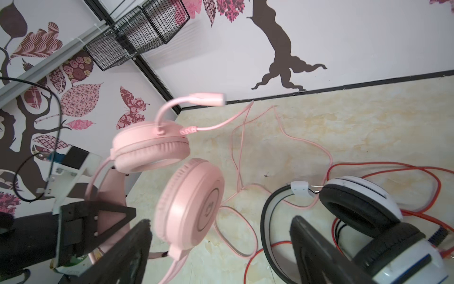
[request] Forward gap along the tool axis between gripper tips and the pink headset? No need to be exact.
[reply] 4 inches
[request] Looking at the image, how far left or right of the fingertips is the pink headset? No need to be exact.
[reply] 3 inches left
